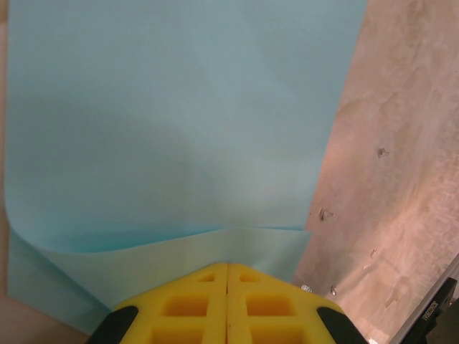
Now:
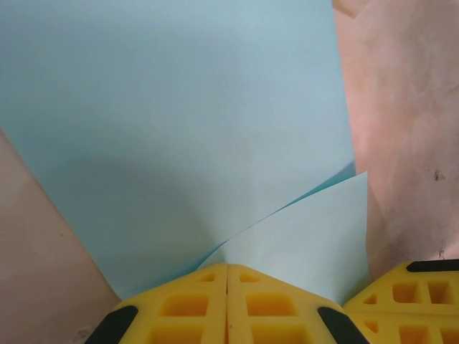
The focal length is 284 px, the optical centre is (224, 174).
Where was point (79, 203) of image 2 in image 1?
out of view
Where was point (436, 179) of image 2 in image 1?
[322, 219]
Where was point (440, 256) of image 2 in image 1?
[332, 291]
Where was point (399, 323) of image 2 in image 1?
out of view
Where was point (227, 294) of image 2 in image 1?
on the gripper
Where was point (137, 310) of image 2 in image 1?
on the gripper
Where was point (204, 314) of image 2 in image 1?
on the gripper
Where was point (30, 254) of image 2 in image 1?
out of view
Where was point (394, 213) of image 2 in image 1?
hidden
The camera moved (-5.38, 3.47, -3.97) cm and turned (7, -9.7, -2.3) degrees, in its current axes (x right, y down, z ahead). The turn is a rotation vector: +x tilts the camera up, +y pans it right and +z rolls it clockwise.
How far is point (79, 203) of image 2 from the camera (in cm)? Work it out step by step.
In image 1: out of view, so can't triangulate
Estimated depth ≈ 7.1 cm
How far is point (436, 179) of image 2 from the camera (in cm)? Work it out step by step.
In image 1: (322, 219)
Lens distortion: small
With the camera's turn undone = (322, 219) rotated by (-7, 9.7, 2.3) degrees = (381, 266)
Disparity in y = 266 - 179 = 87 px
Pixels from centre = 266 - 174 = 92 px
Depth = (focal length × move down - pixels from centre × move ahead) / disparity = (284 × 3.47 - 92 × (-3.97)) / 87 = (985.48 - (-365.24)) / 87 = 1350.72 / 87 = 15.5 cm
